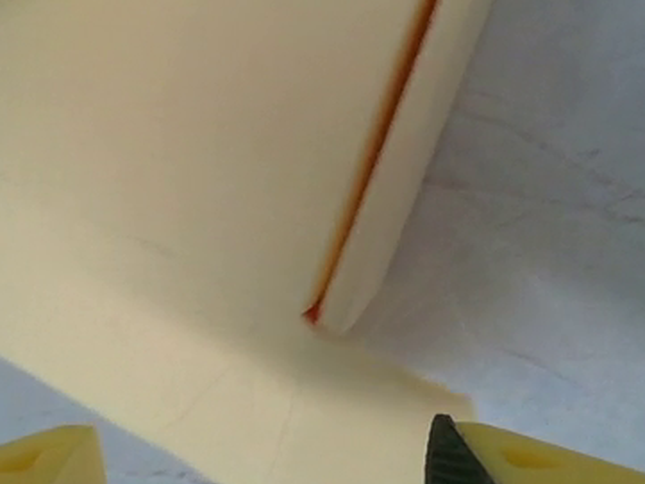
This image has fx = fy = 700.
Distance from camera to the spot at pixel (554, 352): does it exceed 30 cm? no
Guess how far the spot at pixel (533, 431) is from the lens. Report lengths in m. about 0.155 m
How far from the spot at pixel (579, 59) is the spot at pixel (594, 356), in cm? about 5.9 cm
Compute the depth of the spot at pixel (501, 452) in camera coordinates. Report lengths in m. about 0.083 m
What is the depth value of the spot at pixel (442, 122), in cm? about 14.6 cm
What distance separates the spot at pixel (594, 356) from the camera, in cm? about 14.9 cm
